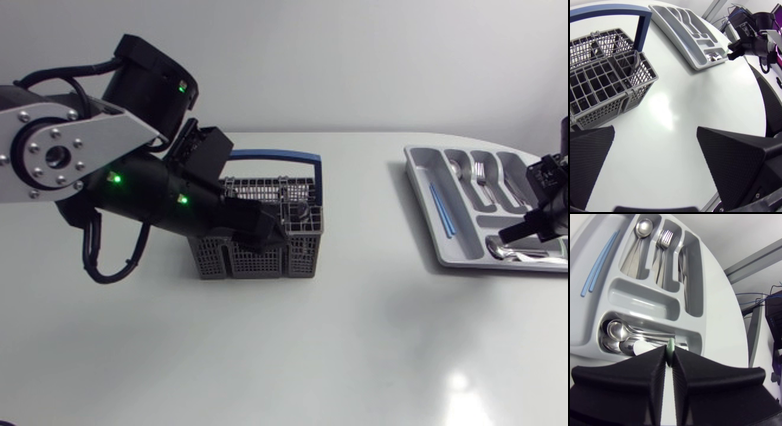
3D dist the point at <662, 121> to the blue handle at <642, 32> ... 214 millimeters
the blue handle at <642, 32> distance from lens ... 181 millimeters
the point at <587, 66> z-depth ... 165 millimeters
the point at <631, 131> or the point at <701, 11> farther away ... The point at <701, 11>
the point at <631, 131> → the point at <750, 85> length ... 669 millimeters
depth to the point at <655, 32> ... 461 millimeters
